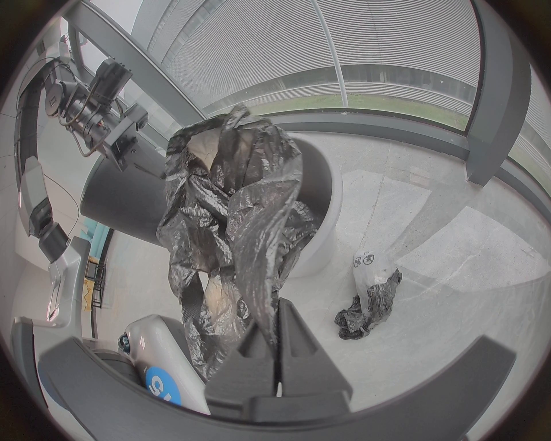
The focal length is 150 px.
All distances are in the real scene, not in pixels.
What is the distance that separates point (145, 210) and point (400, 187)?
737 mm

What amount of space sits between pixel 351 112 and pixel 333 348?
721mm

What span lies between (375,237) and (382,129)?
35.3 cm

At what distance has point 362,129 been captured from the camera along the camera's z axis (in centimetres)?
41.1

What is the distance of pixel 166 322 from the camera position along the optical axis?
0.725 feet

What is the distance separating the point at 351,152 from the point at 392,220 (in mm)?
254

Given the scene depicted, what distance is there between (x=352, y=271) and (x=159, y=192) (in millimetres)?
581

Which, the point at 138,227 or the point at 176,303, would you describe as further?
the point at 176,303

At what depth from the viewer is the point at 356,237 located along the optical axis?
329mm

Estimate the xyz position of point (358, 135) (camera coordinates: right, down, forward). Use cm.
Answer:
(29.3, -30.2, 43.8)

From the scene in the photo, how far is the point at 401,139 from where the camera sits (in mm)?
348

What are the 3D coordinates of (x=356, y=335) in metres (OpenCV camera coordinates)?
(0.154, 0.215, 0.217)

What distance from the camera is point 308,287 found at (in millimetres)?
333

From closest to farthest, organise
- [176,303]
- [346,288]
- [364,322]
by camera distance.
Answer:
[364,322] → [346,288] → [176,303]

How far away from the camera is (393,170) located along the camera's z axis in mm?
341

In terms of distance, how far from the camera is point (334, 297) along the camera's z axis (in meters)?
0.300

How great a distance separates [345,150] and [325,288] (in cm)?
42.7

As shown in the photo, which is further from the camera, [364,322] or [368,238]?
[368,238]

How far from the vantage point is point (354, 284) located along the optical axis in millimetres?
292

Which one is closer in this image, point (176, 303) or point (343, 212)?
point (343, 212)

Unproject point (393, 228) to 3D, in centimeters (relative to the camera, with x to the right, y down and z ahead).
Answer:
(28.0, 1.6, 29.5)

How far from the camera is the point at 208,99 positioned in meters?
0.736

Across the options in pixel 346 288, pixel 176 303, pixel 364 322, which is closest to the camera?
pixel 364 322
